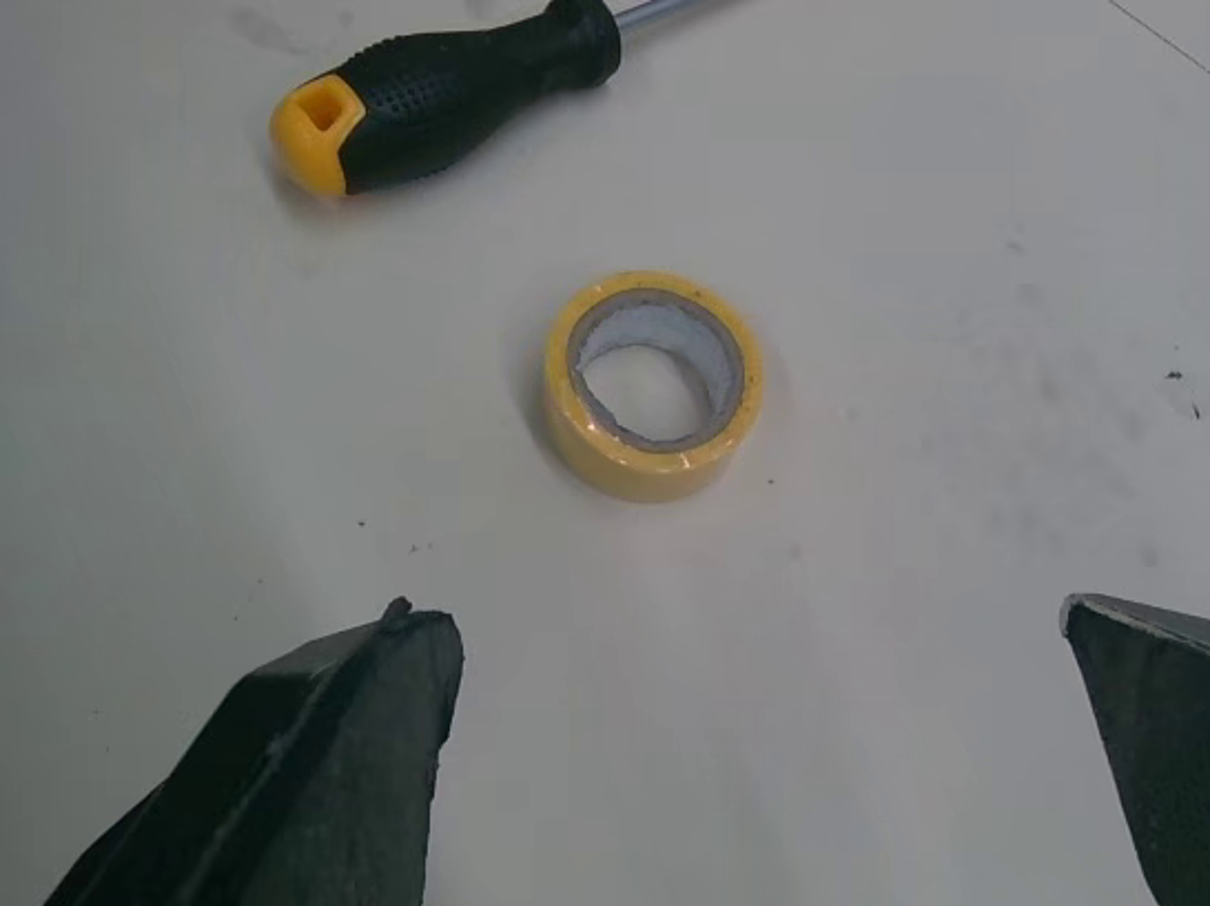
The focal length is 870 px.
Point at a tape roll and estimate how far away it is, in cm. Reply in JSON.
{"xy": [661, 311], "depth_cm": 19.0}
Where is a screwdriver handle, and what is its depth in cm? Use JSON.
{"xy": [415, 100], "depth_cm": 18.2}
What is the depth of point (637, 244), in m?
0.212
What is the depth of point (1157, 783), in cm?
8.2
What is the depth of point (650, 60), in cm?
22.9
